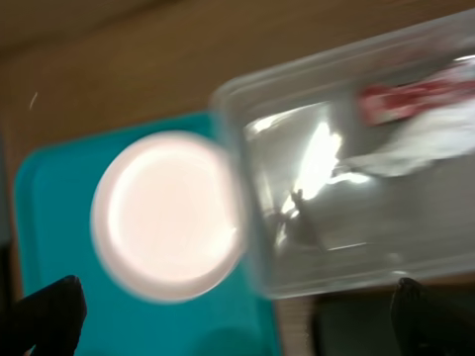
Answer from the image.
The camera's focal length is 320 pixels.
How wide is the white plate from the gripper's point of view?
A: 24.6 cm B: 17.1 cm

B

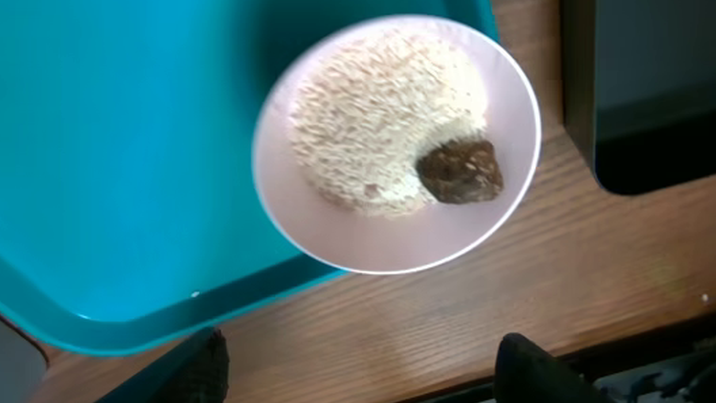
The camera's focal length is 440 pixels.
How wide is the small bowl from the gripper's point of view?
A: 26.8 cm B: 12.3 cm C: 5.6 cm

B

